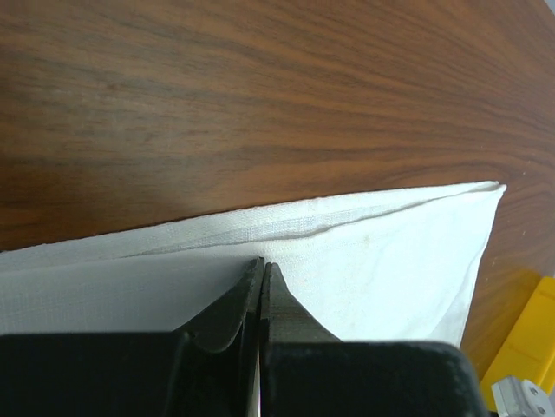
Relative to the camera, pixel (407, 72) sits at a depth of 186 mm.
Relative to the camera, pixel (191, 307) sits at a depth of 135 mm.
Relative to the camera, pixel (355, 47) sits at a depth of 155 mm.
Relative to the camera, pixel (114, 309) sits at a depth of 115 mm.
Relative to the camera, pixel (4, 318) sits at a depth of 96 mm.
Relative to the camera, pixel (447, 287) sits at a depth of 301 mm.
